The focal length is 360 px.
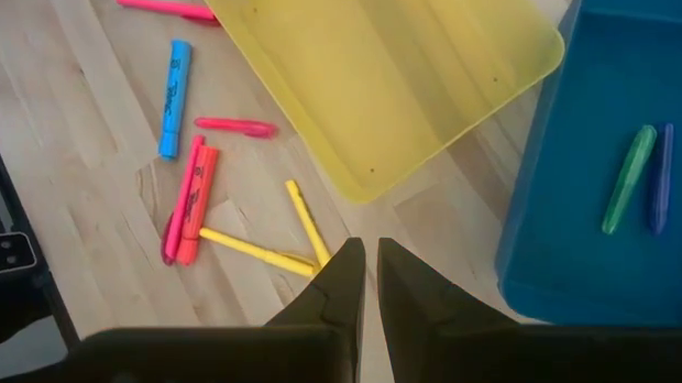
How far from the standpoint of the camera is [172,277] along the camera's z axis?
14.62 inches

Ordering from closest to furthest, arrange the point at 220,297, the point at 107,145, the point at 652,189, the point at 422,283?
the point at 422,283
the point at 652,189
the point at 220,297
the point at 107,145

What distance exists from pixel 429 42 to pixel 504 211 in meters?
0.164

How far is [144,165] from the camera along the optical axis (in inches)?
14.92

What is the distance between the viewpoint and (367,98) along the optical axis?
0.331 m

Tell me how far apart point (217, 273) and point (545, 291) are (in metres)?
0.304

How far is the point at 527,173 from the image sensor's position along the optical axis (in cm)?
27.0

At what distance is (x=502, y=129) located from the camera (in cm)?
30.7

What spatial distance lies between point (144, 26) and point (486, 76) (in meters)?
0.356

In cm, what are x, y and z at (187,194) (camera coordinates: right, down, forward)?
(-15.4, 0.3, 35.5)

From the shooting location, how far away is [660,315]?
282 mm

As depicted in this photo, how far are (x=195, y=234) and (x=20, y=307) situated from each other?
244 millimetres

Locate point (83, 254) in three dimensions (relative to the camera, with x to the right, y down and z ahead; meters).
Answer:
(-0.292, 0.072, 0.395)

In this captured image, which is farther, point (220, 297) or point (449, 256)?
point (220, 297)

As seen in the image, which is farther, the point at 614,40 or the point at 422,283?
the point at 614,40

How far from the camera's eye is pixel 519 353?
40mm

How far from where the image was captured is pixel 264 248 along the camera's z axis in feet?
1.146
